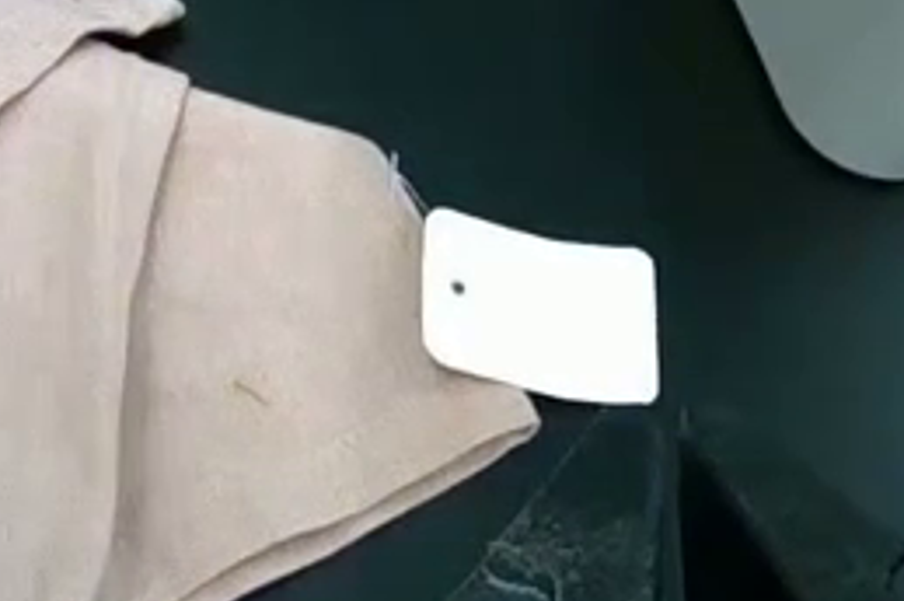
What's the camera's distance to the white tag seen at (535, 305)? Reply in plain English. From the lens, the white tag seen at (535, 305) is about 22.3 cm away.
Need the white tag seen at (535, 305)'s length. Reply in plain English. At its longest, the white tag seen at (535, 305) measures roughly 4.7 cm.
